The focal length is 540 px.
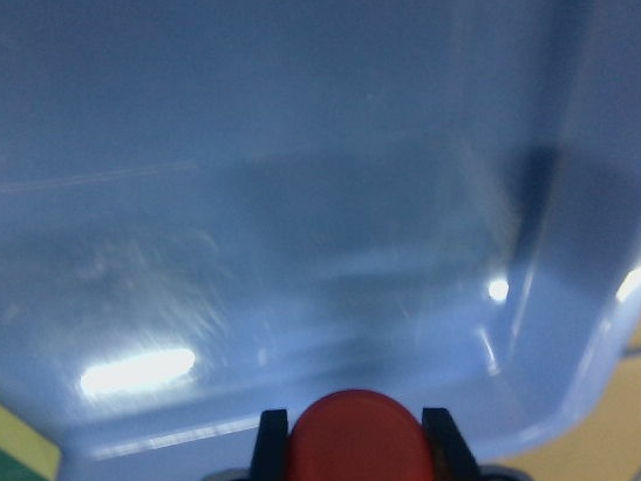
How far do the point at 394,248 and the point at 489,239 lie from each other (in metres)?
0.033

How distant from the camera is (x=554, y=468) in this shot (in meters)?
0.349

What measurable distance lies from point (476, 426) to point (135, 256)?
0.522 feet

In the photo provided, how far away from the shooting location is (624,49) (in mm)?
131

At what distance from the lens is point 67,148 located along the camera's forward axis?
13.5 centimetres

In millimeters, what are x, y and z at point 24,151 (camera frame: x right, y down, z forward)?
(-74, -22, 134)

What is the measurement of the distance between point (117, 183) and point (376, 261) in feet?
0.280

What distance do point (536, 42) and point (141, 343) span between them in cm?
15.5

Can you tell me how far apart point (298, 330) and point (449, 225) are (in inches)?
2.67

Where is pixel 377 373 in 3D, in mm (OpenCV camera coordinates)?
(25, 57, 232)

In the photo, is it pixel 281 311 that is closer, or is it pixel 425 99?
pixel 425 99

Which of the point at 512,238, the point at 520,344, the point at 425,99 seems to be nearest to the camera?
the point at 425,99

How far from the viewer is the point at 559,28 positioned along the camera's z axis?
0.446ft

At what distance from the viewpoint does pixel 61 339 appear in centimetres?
18.2

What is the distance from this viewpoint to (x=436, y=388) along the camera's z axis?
0.240 m

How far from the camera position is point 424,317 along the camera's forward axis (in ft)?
0.688

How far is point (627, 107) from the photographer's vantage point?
0.135 metres

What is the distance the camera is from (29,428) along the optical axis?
209mm

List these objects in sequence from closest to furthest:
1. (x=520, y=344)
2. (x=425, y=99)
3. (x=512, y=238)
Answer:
(x=425, y=99) < (x=512, y=238) < (x=520, y=344)

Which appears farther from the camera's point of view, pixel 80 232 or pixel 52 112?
pixel 80 232

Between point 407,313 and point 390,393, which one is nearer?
point 407,313

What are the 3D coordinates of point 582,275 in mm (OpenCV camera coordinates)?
(83, 11, 174)

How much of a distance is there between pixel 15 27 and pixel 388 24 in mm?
82
